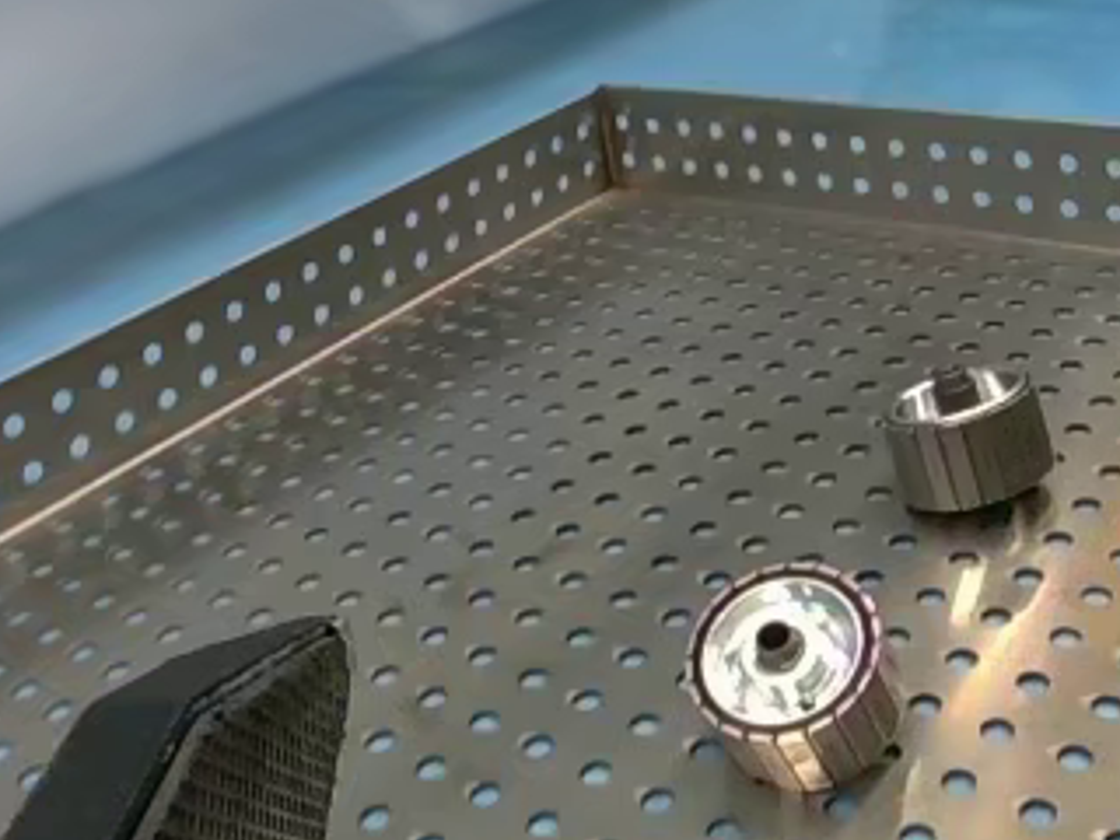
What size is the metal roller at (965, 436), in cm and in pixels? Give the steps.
Actual span ≈ 3.3 cm
Opposite edges: (894, 456), (1040, 417)
Span in pixels = √((1040 − 894)² + (456 − 417)²) = 151 px
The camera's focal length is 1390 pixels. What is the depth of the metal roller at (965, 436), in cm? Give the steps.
Depth = focal length × actual span / span in pixels = 1390 × 3.3 / 151 = 30.4 cm
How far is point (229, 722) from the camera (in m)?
0.083
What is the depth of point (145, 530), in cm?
35.5
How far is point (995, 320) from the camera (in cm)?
38.9
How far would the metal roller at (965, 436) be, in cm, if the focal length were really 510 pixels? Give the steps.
Depth = focal length × actual span / span in pixels = 510 × 3.3 / 151 = 11.1 cm
